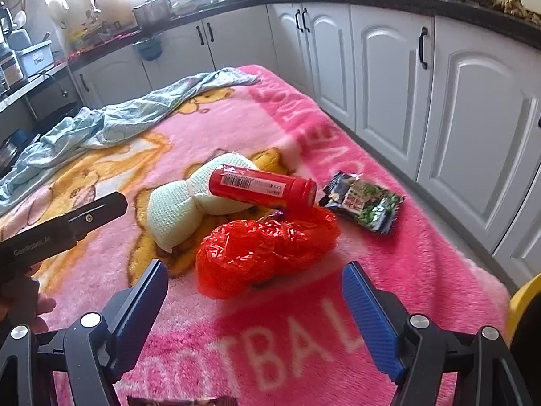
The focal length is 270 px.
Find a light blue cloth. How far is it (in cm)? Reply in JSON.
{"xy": [110, 126], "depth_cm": 49.9}
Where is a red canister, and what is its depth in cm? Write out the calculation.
Position in the image: (251, 186)
Opposite edges: (209, 179), (315, 198)
Apparent size = sqrt((315 - 209)^2 + (198 - 179)^2) = 108 px
Real size: about 9.4 cm
Depth = focal length * real size / apparent size = 270 * 9.4 / 108 = 23.5 cm
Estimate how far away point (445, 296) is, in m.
0.169
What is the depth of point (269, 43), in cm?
157.3
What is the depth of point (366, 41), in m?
0.822
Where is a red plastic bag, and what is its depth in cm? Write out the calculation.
Position in the image: (243, 252)
Opposite edges: (254, 221), (275, 275)
Apparent size = sqrt((275 - 254)^2 + (275 - 221)^2) = 58 px
Real size: about 4.2 cm
Depth = focal length * real size / apparent size = 270 * 4.2 / 58 = 19.6 cm
